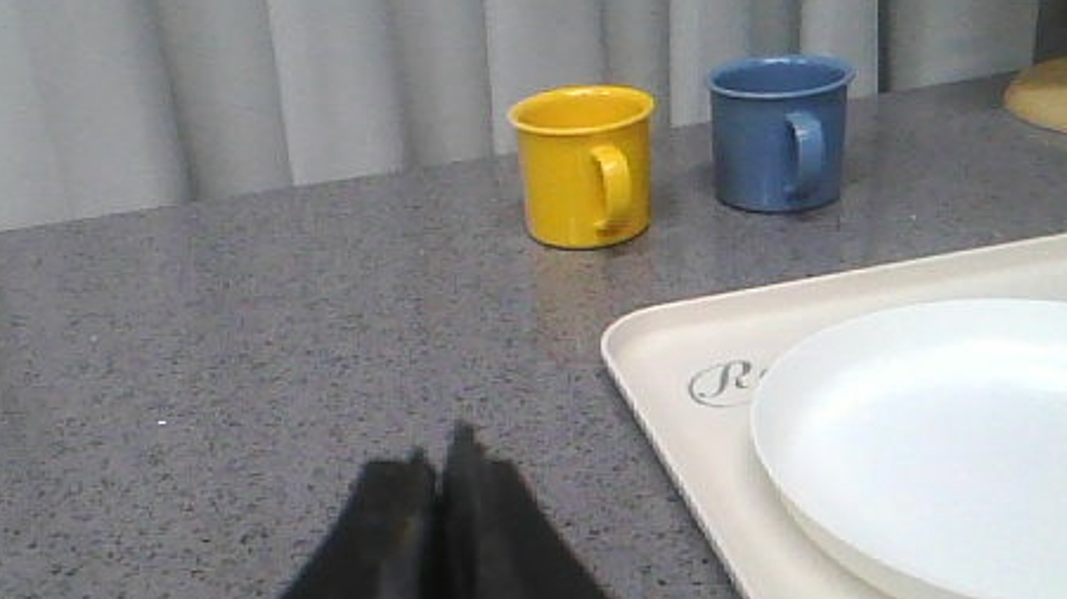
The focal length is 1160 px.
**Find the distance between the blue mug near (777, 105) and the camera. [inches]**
Roughly 24 in

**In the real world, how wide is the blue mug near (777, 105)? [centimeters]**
Roughly 7 cm

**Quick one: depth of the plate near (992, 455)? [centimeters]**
Roughly 41 cm

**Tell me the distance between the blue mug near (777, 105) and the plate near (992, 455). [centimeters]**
Roughly 25 cm

